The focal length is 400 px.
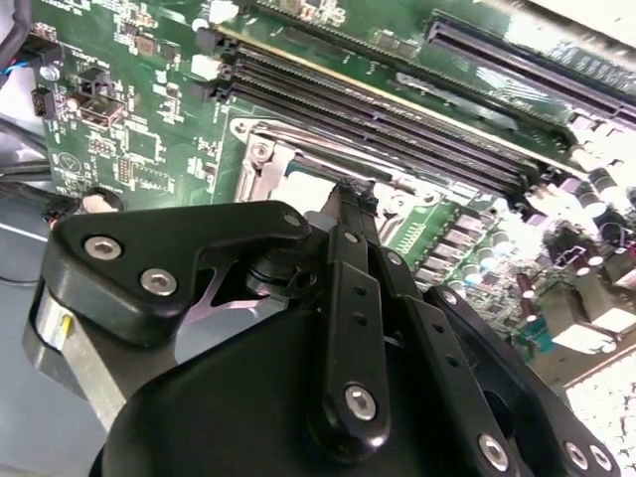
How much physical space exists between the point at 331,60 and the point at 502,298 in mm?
171

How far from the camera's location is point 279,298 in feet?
0.367

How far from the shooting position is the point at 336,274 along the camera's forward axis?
93mm

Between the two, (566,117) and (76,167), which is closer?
(566,117)

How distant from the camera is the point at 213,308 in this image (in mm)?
99

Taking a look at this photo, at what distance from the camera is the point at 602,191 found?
16.5cm

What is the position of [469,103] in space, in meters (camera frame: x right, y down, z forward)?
(0.056, -0.048, 0.142)

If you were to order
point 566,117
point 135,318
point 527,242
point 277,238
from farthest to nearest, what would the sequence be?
point 527,242
point 566,117
point 277,238
point 135,318

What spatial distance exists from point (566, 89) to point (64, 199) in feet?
0.820

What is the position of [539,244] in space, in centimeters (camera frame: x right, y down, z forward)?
(11.3, 0.4, 19.9)

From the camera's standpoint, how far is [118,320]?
0.225 feet

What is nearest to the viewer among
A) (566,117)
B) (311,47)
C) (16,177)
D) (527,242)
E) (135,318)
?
(135,318)

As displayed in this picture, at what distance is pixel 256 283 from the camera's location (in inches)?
4.26

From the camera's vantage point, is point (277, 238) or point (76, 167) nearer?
point (277, 238)

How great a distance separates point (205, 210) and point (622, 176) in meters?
0.176

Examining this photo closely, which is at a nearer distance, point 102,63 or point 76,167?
point 102,63

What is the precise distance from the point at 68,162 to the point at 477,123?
0.664 feet

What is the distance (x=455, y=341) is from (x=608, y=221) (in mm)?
140

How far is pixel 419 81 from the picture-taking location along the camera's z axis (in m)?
0.141

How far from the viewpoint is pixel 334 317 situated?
0.079 metres

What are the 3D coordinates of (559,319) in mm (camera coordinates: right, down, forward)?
(126, 43, 203)

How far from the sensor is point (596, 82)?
141mm

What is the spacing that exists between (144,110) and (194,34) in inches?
1.82
